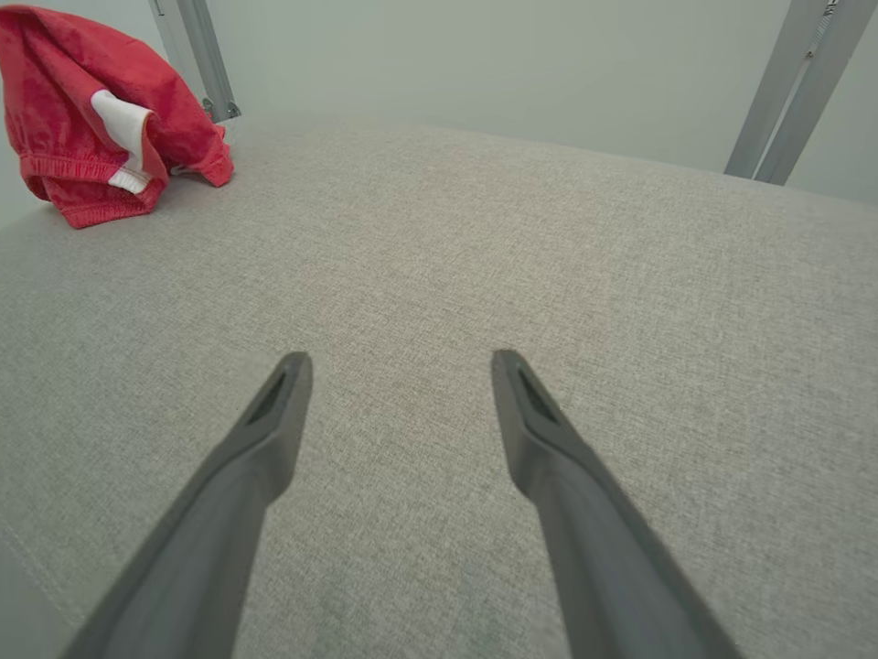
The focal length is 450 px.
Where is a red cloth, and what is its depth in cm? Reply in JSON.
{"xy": [110, 122], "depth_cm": 31.5}
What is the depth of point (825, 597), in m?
0.141
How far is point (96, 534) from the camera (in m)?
0.204
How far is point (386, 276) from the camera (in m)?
0.276
